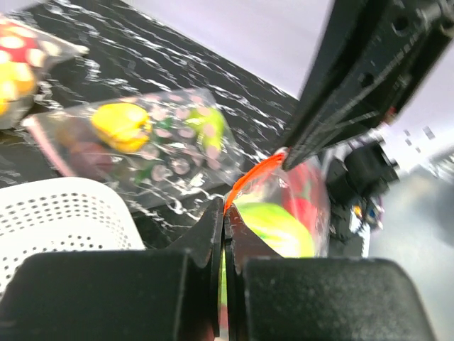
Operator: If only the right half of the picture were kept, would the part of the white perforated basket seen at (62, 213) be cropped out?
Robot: yes
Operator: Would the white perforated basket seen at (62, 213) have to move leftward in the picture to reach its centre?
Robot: no
